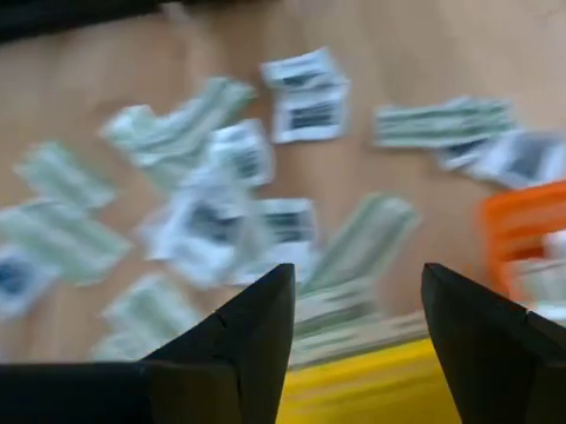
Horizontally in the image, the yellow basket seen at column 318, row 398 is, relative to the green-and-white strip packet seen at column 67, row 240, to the right.
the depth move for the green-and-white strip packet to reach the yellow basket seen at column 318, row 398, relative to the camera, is closer
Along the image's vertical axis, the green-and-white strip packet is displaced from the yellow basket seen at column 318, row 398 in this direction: up.
